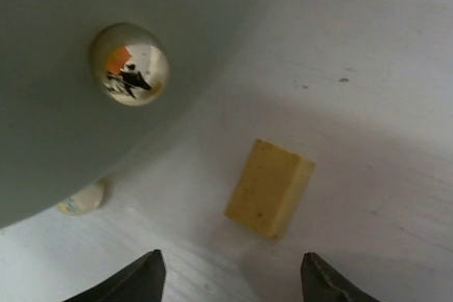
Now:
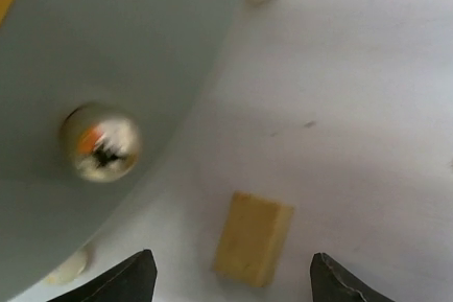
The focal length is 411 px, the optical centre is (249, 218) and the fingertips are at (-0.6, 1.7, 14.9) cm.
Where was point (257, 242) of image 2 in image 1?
[273, 192]
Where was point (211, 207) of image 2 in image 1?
[231, 153]
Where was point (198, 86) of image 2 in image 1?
[234, 24]
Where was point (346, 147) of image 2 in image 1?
[377, 107]
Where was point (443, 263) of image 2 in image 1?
out of view
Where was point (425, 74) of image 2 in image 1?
out of view
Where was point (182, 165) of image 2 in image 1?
[208, 109]
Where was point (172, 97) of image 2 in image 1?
[206, 33]
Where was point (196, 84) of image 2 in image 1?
[232, 22]
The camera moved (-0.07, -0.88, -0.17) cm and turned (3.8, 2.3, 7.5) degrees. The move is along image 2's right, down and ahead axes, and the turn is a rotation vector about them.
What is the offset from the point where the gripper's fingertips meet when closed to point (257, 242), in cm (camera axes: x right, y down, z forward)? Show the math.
Same point in image 1: (273, 192)
Lens distortion: small
Without the rotation = (273, 192) rotated by (-3.8, -2.3, -7.5) degrees = (255, 217)
Parallax in y = 217 - 242 = -25 px
Pixels from centre = 217 - 218 = -1 px
Depth = (focal length * move down - pixels from centre * move ahead) / parallax = (411 * (-0.88) - (-1) * (-0.17)) / (-25) = (-361.68 - 0.17) / (-25) = -361.85 / (-25) = 14.5 cm
Right of the camera = (x - centre x) * depth / focal length = (257 - 249) * 14.5 / 411 = 0.3 cm
Down from the camera = (y - centre y) * depth / focal length = (242 - 218) * 14.5 / 411 = 0.8 cm
From the fingertips = (right, down, depth) - fingertips = (0.3, 0.8, 14.5) - (-0.6, 1.7, 14.9) = (0.9, -0.9, -0.4) cm
Between the fingers? yes
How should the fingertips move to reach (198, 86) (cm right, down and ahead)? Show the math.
Same point in image 1: (234, 24)
Lens distortion: small
Without the rotation = (234, 24) rotated by (-3.8, -2.3, -7.5) degrees = (195, 60)
Parallax in y = 60 - 86 = -26 px
Pixels from centre = 60 - 218 = -158 px
Depth = (focal length * move down - pixels from centre * move ahead) / parallax = (411 * (-0.88) - (-158) * (-0.17)) / (-26) = (-361.68 - 26.86) / (-26) = -388.54 / (-26) = 14.9 cm
Right of the camera = (x - centre x) * depth / focal length = (198 - 249) * 14.9 / 411 = -1.8 cm
Down from the camera = (y - centre y) * depth / focal length = (86 - 218) * 14.9 / 411 = -4.8 cm
From the fingertips = (right, down, depth) - fingertips = (-1.8, -4.8, 14.9) - (-0.6, 1.7, 14.9) = (-1.2, -6.5, 0.0) cm
Between the fingers? no
